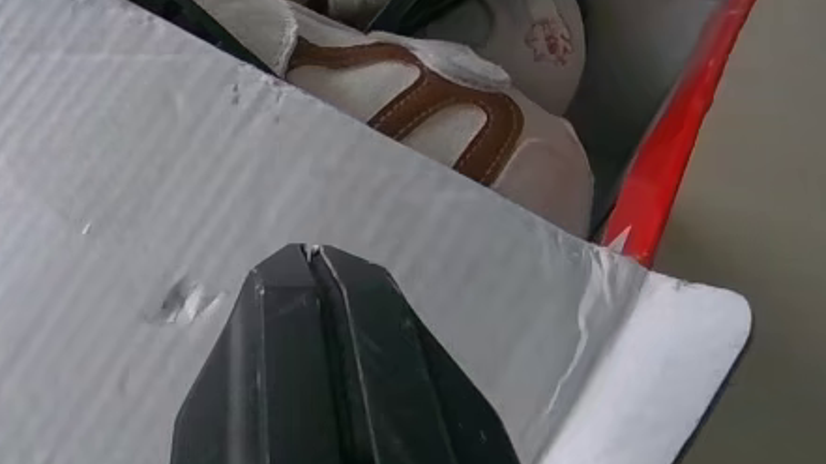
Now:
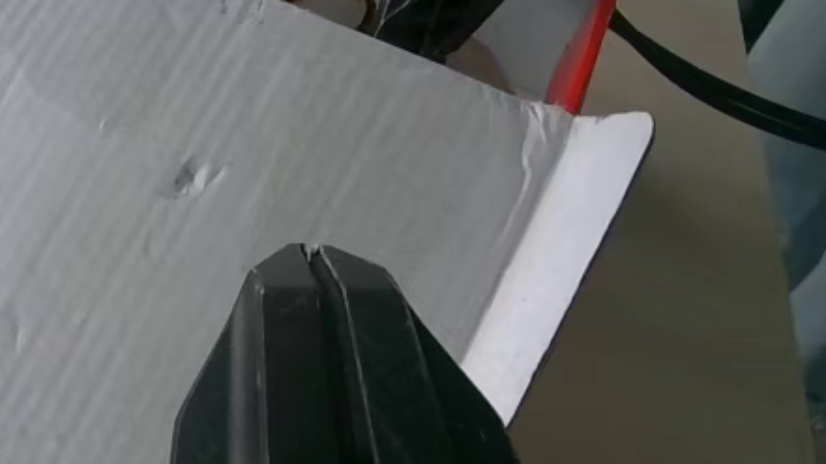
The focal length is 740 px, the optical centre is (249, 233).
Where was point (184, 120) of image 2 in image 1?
[179, 232]
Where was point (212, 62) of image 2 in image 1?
[217, 163]
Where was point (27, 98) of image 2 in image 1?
[7, 188]
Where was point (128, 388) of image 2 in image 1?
out of view
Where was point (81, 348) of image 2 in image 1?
out of view
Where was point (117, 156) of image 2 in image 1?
[99, 268]
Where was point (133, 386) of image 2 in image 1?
out of view
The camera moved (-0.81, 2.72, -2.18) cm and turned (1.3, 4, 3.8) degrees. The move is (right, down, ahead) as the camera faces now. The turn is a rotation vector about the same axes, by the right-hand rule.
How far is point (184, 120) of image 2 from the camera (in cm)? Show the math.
In image 1: (179, 232)
Lens distortion: small
Corrected for the turn = (179, 232) rotated by (-1.3, -4, -3.8) degrees = (127, 255)
Parallax in y = 255 - 120 = 135 px
Pixels from centre = 255 - 233 = 22 px
Depth = (focal length · move down - pixels from centre · move ahead) / parallax = (740 · 2.72 - 22 · (-2.18)) / 135 = (2012.8 - (-47.96)) / 135 = 2060.76 / 135 = 15.3 cm
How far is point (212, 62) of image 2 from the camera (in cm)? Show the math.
In image 1: (217, 163)
Lens distortion: small
Corrected for the turn = (217, 163) rotated by (-1.3, -4, -3.8) degrees = (161, 184)
Parallax in y = 184 - 62 = 122 px
Pixels from centre = 184 - 233 = -49 px
Depth = (focal length · move down - pixels from centre · move ahead) / parallax = (740 · 2.72 - (-49) · (-2.18)) / 122 = (2012.8 - 106.82) / 122 = 1905.98 / 122 = 15.6 cm
